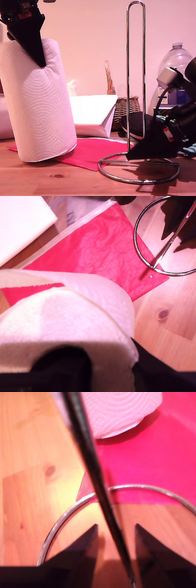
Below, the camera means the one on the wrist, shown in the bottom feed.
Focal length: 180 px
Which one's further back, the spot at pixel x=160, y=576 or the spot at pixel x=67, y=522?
the spot at pixel x=67, y=522
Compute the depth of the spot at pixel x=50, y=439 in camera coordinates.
about 25.8cm
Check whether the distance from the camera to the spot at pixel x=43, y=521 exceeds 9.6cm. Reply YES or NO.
YES
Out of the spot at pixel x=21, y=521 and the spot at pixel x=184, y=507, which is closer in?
the spot at pixel x=184, y=507
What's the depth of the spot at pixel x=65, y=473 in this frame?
about 20.9cm
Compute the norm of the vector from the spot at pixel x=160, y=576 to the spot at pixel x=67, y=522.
about 10.5cm
